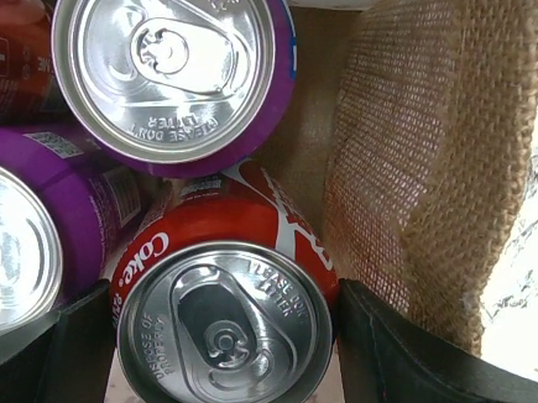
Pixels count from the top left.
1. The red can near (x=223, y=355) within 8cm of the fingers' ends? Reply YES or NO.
YES.
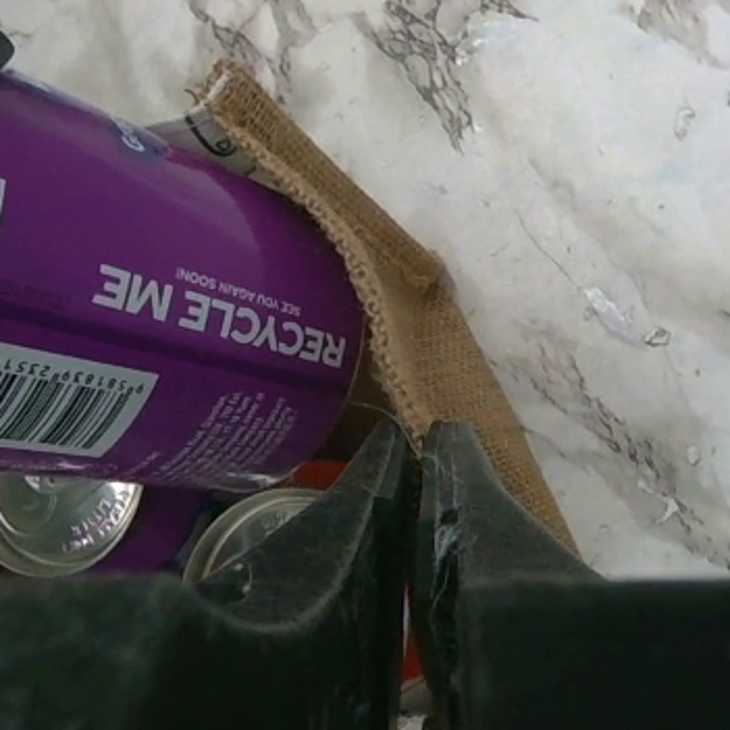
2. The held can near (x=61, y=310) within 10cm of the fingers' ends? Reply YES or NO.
YES.
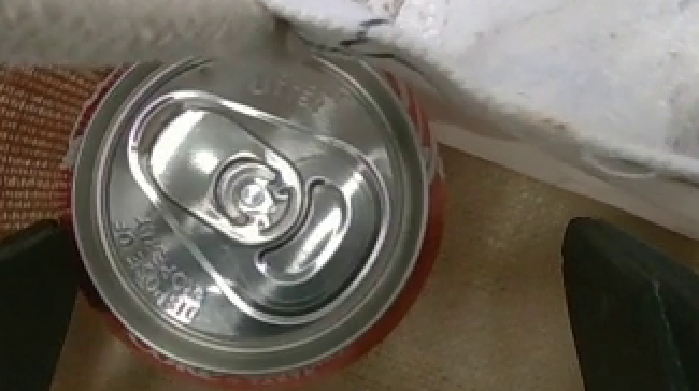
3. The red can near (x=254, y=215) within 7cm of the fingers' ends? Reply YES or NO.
YES.
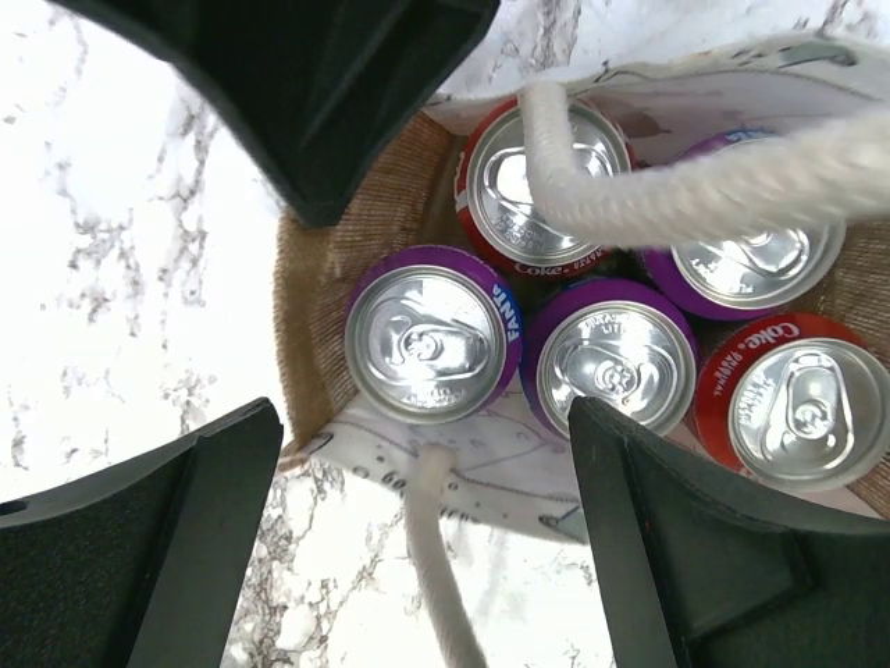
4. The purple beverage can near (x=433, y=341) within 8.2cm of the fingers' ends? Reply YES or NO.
YES.
